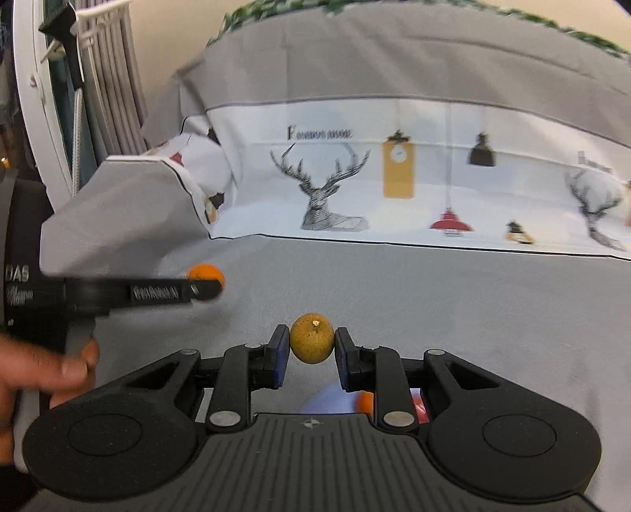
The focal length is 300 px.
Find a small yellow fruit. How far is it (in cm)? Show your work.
Pixel: (312, 336)
Opposite edges: (312, 313), (312, 364)
Size in pixels = 364 - 313 = 51 px
Actual size: about 2.3 cm
Depth = focal length * actual size / size in pixels = 300 * 2.3 / 51 = 13.5 cm
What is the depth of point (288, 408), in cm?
27.3
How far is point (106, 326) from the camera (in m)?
0.358
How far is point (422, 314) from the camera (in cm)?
35.3
